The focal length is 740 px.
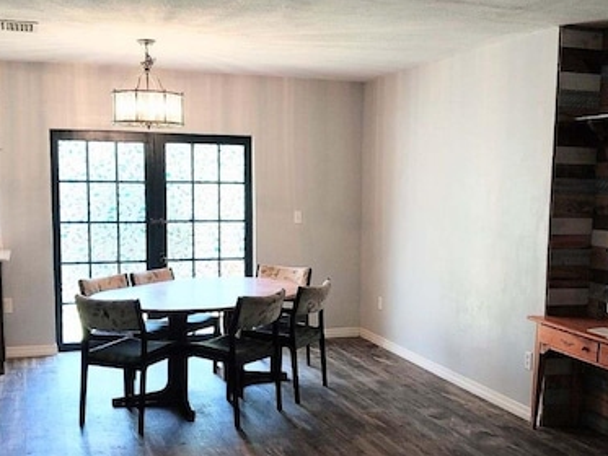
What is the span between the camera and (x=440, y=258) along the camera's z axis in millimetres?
5655

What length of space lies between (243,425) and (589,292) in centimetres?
229

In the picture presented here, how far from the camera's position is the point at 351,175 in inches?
277

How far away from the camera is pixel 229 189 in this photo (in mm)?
6756

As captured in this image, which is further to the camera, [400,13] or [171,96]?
[171,96]

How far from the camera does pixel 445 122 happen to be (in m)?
5.59

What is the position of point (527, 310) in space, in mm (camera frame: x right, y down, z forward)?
(1417, 522, 4596)

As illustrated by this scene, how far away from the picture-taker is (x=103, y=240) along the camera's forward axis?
252 inches

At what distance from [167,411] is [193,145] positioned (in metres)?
2.64

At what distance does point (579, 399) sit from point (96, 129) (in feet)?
14.2

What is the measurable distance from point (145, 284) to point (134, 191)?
4.44 ft

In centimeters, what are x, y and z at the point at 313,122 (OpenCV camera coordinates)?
(9, -97, 687)

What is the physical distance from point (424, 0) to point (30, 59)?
3528 millimetres

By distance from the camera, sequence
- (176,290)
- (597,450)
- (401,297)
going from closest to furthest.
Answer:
1. (597,450)
2. (176,290)
3. (401,297)

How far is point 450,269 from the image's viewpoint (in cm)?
551

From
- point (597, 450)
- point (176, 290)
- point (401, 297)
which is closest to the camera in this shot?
point (597, 450)

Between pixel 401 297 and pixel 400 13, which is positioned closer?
pixel 400 13

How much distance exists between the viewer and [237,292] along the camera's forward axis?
492 cm

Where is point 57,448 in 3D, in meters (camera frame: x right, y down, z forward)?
(-1.38, 1.24, 4.15)

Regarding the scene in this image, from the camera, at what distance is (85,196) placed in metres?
6.34

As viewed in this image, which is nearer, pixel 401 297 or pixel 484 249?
pixel 484 249

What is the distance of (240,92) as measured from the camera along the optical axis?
261 inches

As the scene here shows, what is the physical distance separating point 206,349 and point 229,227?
231 cm
